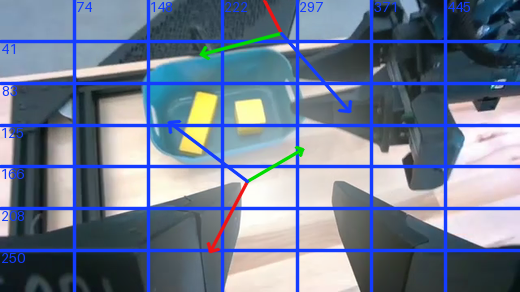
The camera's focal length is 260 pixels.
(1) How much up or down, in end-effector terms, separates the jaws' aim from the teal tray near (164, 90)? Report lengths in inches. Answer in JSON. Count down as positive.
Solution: {"down_in": -0.6}
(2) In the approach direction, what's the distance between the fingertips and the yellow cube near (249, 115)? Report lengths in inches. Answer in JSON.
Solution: {"answer_in": 7.7}
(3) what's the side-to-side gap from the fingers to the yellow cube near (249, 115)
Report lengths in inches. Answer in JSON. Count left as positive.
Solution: {"left_in": 1.0}
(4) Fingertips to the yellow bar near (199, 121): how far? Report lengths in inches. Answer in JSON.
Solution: {"answer_in": 8.5}
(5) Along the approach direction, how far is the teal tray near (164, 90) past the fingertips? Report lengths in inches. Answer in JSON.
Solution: {"answer_in": 8.0}
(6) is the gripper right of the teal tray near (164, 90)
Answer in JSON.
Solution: {"answer": true}
